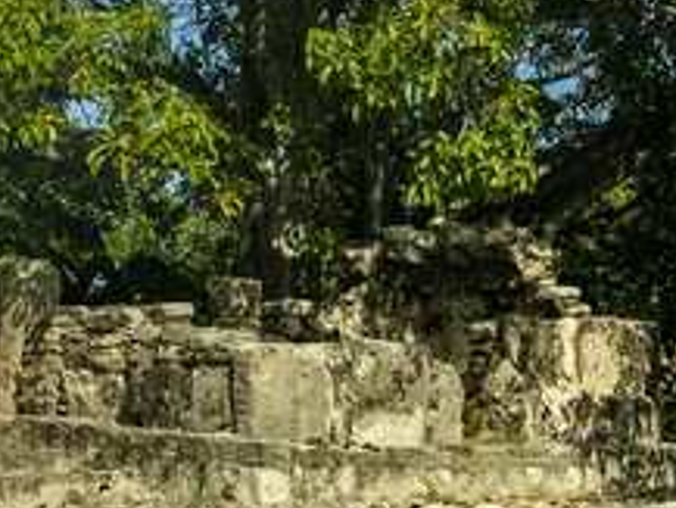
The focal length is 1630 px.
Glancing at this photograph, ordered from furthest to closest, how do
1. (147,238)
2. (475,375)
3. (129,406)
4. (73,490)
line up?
(147,238)
(475,375)
(129,406)
(73,490)

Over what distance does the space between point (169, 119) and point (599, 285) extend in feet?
27.1

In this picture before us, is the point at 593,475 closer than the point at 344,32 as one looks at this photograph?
Yes

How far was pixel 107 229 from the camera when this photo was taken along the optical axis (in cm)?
2062

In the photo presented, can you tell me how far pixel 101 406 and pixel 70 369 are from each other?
695 mm

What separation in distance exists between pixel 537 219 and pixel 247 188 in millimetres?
3551

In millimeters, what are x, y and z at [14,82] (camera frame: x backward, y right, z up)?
(-14082, -2764, 1456)

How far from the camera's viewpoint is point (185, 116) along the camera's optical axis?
1523 cm

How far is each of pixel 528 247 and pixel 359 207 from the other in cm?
312

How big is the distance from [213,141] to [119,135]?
38.2 inches

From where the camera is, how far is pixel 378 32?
14680 mm

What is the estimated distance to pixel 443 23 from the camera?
1465 cm

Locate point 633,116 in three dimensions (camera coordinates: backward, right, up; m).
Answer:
(-18.33, 3.33, 1.54)

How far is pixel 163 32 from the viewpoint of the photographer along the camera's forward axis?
17.2 m

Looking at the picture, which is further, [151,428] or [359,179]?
[359,179]

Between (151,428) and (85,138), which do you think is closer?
(151,428)

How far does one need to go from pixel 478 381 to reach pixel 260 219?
369 centimetres

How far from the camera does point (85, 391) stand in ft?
46.8

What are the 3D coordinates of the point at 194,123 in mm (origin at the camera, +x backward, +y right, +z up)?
(-15349, -1337, 1217)

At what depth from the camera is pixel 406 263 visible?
16.2 meters

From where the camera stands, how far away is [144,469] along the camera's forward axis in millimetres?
11473

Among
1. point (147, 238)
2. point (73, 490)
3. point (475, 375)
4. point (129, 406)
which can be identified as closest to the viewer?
point (73, 490)

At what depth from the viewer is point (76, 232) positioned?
19.9 metres
